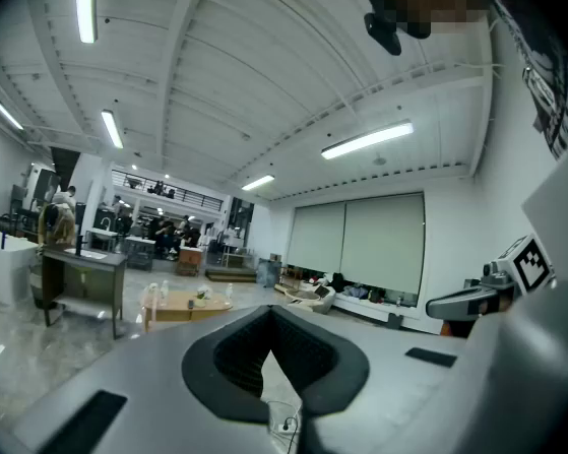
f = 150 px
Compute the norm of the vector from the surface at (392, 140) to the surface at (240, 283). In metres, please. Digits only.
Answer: 4.625
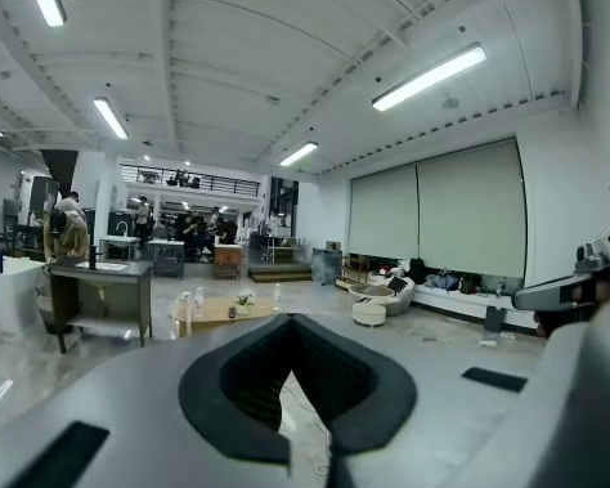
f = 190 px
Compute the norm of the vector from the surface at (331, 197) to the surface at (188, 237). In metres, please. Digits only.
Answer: 3.790
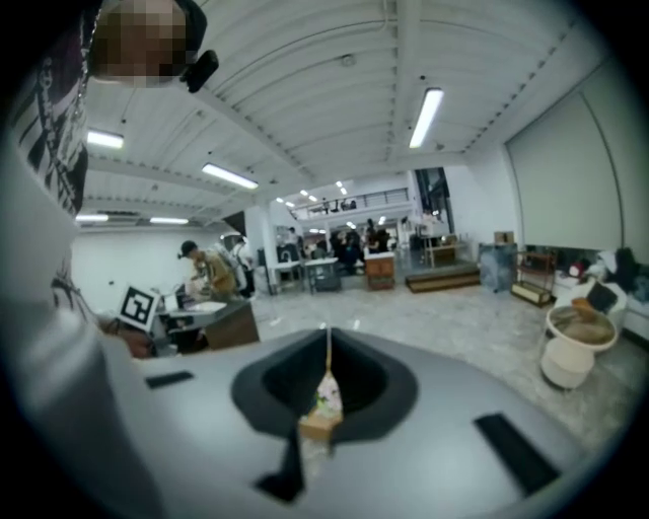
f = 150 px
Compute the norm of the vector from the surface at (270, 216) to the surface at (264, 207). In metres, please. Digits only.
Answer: 0.307
